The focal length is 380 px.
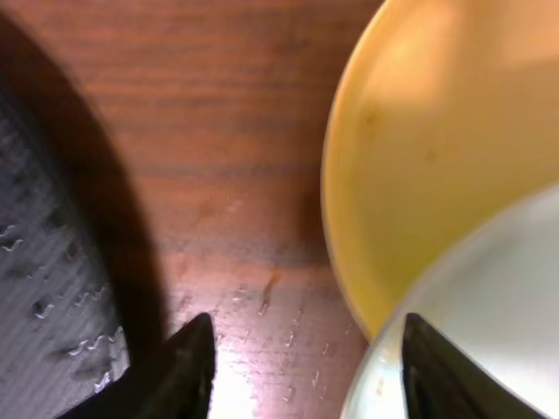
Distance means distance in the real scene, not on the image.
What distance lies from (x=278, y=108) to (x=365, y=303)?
0.275 ft

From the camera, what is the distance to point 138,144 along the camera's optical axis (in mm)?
156

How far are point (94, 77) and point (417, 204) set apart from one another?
0.139 metres

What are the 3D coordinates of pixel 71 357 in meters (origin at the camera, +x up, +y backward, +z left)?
(-0.060, -0.156, 0.083)

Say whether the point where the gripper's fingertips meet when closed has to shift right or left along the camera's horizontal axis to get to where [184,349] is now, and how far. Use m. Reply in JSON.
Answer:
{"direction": "left", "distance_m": 0.024}

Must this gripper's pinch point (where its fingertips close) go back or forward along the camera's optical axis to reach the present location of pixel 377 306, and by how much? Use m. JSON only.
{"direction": "forward", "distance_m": 0.050}

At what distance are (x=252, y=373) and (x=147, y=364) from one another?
9.5cm

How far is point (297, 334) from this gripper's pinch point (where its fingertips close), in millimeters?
61

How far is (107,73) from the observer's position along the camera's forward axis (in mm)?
156

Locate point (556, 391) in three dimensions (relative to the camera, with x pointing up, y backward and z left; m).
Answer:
(-0.070, -0.137, -0.106)

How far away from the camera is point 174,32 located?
0.154m

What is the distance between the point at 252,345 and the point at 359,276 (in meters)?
0.052

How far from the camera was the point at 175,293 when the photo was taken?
0.515ft

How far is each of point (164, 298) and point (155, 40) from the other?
105 millimetres

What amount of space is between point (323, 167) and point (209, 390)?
0.085 m

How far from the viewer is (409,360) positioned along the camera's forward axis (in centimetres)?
8.7

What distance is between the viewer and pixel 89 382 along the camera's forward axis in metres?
0.156

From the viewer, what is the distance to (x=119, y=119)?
157mm

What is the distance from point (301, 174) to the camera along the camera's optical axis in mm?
152

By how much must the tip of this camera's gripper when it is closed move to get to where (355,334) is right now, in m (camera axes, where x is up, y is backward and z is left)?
(-0.016, -0.057, -0.025)

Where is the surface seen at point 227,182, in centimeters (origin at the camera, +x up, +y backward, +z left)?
(1.1, -15.4, 2.0)

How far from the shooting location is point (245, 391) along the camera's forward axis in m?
0.156
